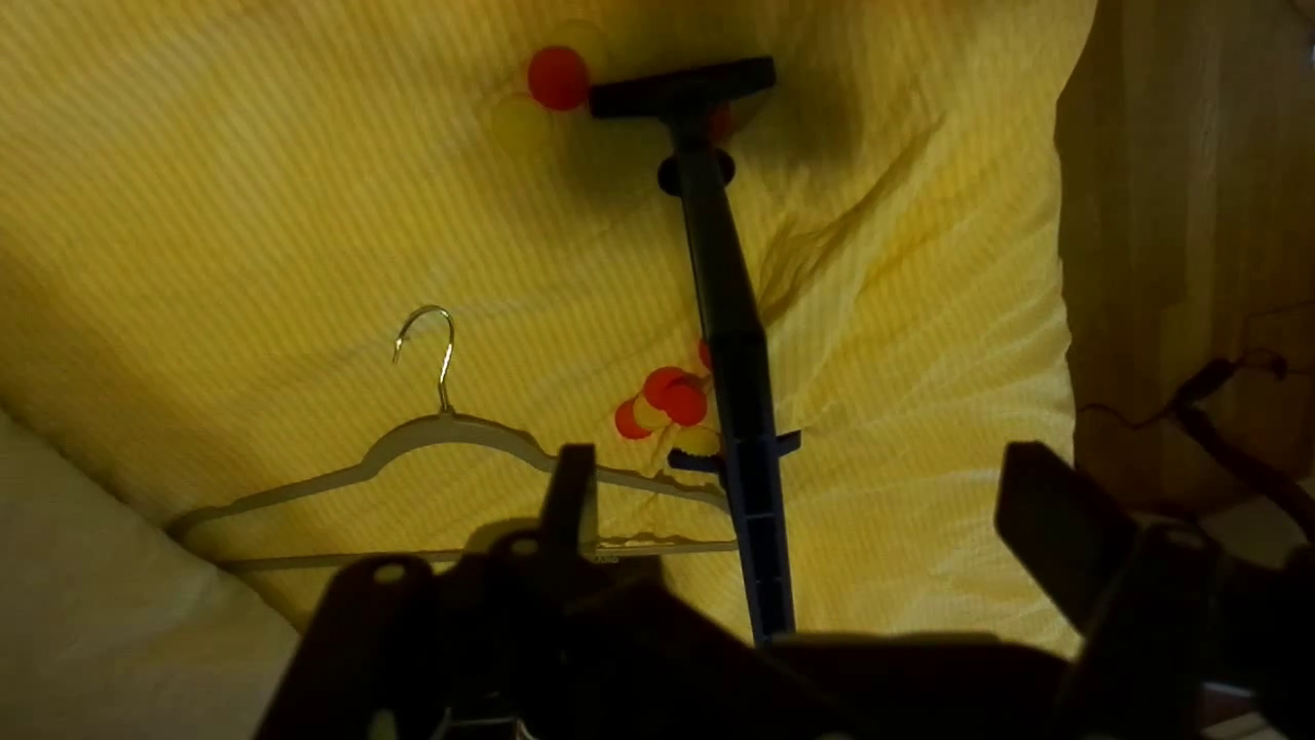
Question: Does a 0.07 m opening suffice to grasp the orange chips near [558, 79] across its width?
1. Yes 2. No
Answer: 1. Yes

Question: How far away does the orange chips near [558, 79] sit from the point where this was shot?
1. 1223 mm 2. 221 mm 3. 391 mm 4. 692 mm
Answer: 3. 391 mm

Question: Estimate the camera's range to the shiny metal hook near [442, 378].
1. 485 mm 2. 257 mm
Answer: 1. 485 mm

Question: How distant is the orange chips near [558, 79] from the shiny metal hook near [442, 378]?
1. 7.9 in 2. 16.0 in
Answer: 1. 7.9 in

